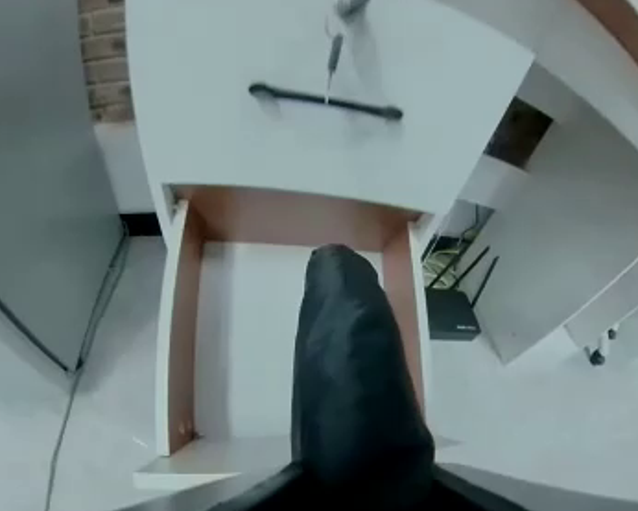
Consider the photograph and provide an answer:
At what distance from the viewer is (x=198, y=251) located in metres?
0.380

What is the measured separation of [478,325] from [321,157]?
77.6 cm

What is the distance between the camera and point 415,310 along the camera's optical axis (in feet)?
1.064

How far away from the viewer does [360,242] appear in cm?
42.4

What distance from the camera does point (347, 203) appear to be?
34.0cm

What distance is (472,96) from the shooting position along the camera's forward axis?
0.209m

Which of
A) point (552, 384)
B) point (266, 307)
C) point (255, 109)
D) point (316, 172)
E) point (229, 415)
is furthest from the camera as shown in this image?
point (552, 384)

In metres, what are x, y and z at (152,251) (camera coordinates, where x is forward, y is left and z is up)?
(0.738, 0.457, 0.027)

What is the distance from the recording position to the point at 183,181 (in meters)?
0.257

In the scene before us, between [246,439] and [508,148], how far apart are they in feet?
3.531

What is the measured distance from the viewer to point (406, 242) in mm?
367

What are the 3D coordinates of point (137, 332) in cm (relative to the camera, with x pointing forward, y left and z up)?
(59.9, 43.8, -16.2)

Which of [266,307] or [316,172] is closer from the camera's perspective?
[316,172]

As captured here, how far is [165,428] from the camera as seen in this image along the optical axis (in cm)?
23.0

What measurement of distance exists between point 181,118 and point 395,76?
166 mm

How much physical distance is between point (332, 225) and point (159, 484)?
35.1 cm

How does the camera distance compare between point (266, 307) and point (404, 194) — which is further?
point (266, 307)

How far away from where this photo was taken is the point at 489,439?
573 mm

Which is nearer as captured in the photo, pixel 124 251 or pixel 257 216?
pixel 257 216

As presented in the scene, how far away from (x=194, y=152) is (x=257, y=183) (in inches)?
2.40

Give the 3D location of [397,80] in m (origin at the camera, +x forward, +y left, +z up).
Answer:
(0.205, -0.056, 0.138)

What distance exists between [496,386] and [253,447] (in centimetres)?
73.9

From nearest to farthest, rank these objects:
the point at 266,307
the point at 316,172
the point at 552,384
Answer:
the point at 316,172 → the point at 266,307 → the point at 552,384
